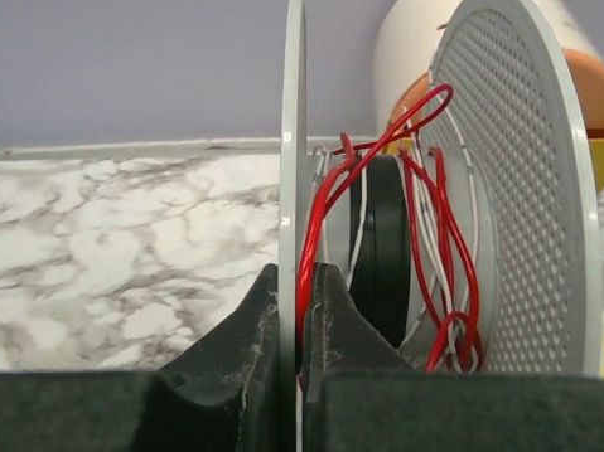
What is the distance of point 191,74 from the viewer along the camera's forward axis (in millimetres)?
675

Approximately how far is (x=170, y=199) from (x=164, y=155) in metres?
0.084

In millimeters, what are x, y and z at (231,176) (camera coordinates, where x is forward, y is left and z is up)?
(707, 90, 64)

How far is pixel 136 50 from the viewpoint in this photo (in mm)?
647

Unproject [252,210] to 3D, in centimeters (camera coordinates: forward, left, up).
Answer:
(66.7, 5.9, 1.9)

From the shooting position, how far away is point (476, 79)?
0.180 meters

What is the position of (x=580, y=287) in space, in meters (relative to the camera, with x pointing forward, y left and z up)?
(0.120, -0.063, -0.014)

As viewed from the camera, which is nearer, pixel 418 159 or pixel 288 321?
pixel 288 321

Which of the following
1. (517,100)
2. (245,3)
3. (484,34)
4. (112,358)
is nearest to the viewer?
(517,100)

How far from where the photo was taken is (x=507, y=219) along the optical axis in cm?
15.8

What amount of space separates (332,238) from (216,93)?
0.563 metres

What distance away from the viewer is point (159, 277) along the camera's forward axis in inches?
23.90

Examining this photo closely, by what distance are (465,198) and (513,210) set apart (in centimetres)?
2.6

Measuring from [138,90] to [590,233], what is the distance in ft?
2.157

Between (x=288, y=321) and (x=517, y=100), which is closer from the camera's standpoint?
(x=288, y=321)

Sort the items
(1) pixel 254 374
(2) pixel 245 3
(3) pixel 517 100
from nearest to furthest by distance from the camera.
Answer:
(1) pixel 254 374, (3) pixel 517 100, (2) pixel 245 3

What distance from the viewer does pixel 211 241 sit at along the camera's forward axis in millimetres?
639

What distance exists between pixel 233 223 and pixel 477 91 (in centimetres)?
49.9

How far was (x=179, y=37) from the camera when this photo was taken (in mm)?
634

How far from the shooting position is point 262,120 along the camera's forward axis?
73.1 cm

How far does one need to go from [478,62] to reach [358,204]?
2.44 inches

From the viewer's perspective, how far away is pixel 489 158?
0.171 m
